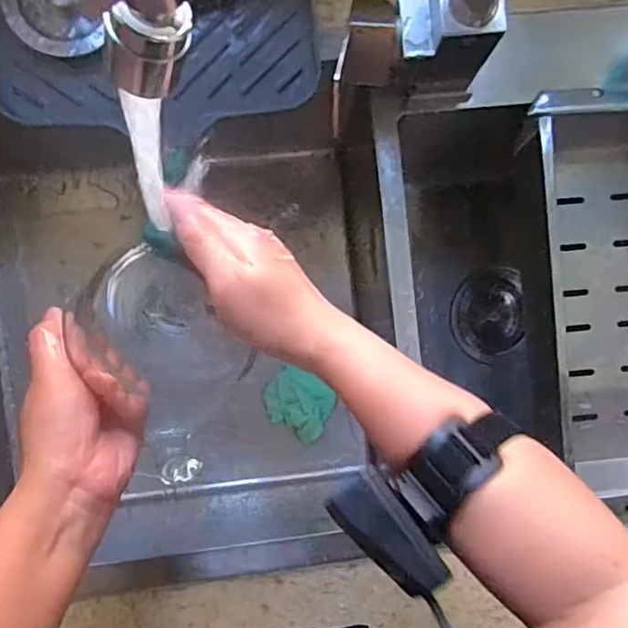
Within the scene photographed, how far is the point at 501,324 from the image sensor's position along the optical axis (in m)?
0.638

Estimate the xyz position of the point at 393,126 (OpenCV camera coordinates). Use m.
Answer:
(0.064, -0.142, 0.466)

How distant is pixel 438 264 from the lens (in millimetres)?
662

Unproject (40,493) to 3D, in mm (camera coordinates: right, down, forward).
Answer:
(-150, 101, 310)

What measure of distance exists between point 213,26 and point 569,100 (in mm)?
285

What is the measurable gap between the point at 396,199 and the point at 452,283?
0.720ft

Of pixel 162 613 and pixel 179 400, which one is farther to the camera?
pixel 179 400

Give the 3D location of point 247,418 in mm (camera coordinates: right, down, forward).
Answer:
(-74, 124, 645)

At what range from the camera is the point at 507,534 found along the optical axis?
259mm

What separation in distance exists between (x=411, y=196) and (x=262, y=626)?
466 millimetres

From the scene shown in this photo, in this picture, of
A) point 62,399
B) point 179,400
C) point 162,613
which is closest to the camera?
point 62,399

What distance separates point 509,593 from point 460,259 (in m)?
0.440

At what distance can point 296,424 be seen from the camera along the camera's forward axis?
2.045 feet

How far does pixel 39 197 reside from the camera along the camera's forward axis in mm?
631

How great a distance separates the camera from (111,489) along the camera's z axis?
1.076 feet

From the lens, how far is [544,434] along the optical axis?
470 mm

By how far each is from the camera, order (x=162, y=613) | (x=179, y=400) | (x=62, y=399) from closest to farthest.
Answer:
1. (x=62, y=399)
2. (x=162, y=613)
3. (x=179, y=400)

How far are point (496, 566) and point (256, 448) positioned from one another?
0.412m

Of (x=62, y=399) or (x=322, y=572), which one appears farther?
(x=322, y=572)

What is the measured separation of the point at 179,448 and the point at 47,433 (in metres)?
0.312

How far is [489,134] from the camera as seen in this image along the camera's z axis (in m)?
0.618

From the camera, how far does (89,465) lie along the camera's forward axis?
1.064 ft

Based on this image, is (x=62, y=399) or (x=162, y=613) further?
(x=162, y=613)
